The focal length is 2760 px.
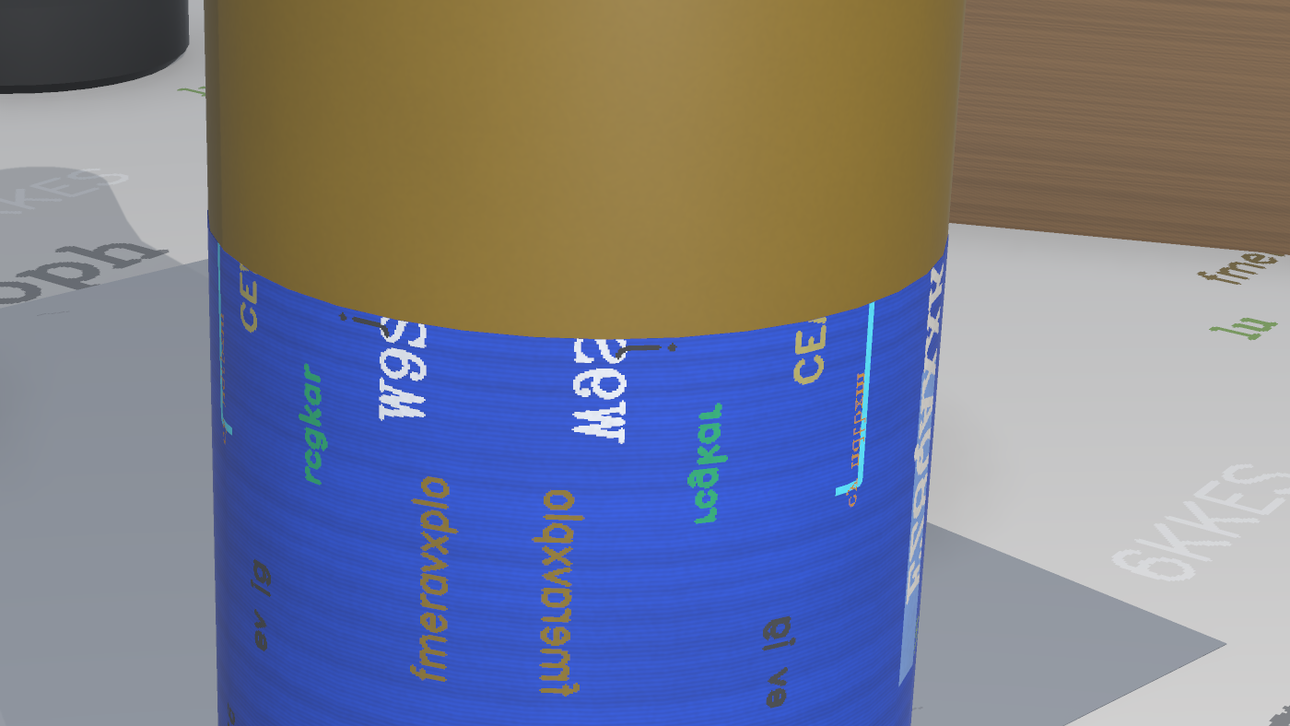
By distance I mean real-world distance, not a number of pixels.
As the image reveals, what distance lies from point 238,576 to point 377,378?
4.1cm

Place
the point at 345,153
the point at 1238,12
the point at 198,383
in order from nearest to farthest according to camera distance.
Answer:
the point at 345,153 → the point at 198,383 → the point at 1238,12

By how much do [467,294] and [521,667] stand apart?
0.142ft

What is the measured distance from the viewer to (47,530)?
2.015 feet

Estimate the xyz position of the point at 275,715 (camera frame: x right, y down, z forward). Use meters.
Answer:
(-0.043, 0.041, 0.322)

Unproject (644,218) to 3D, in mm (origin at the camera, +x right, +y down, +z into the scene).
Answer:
(0, -15, 286)

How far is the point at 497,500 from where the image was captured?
0.297m

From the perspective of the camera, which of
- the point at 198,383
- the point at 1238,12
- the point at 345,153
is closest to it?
the point at 345,153

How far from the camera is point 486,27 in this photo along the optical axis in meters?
0.279

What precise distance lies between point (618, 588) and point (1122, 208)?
0.565 meters

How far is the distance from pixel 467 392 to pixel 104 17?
2.282ft

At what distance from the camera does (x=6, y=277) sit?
2.539 feet

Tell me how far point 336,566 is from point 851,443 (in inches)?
2.32

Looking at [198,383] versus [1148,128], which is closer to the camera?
[198,383]

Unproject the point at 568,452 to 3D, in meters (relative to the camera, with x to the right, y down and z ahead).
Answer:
(-0.008, 0.010, 0.294)

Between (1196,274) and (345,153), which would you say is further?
(1196,274)

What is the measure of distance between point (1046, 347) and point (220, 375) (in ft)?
1.501

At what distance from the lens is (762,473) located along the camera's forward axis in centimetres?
30.1

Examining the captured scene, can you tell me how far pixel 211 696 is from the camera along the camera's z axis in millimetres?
543

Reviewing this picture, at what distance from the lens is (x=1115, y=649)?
576mm

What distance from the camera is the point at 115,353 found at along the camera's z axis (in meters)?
0.720

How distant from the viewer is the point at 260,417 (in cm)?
31.1
